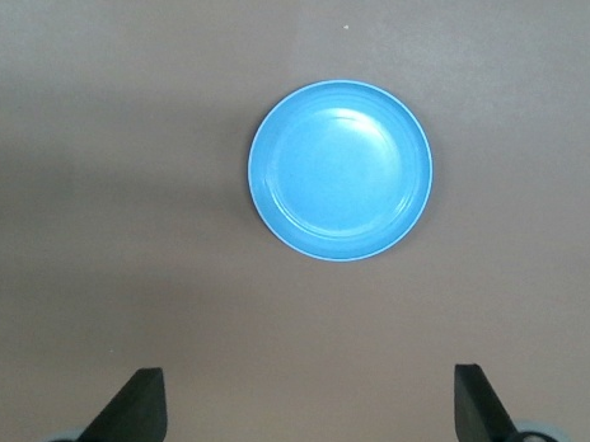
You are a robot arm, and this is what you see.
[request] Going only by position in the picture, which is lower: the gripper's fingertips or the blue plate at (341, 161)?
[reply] the gripper's fingertips
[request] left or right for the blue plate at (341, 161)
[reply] right
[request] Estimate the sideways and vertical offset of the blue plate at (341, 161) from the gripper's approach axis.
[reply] right: 1.3 cm, then up: 5.2 cm
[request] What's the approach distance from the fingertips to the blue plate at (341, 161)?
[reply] around 38.3 cm
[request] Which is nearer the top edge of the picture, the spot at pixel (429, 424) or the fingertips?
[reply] the fingertips
